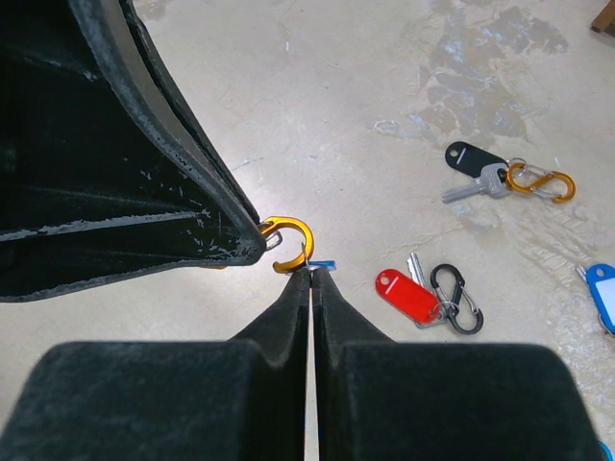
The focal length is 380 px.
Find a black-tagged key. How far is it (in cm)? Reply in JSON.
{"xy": [464, 157], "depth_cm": 28.4}
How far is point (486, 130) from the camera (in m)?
0.291
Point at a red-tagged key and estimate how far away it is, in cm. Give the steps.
Pixel: (406, 295)
Edges: (378, 276), (437, 316)
Size in the image = √((437 − 378)² + (316 − 276)²) = 71 px
True size ≈ 4.8 cm
Distance = focal length × true size ÷ size in the image = 380 × 4.8 ÷ 71 = 25.7 cm
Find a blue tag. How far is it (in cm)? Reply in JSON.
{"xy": [601, 274], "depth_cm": 25.9}
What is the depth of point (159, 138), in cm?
7.7
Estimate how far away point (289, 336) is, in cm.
8.0
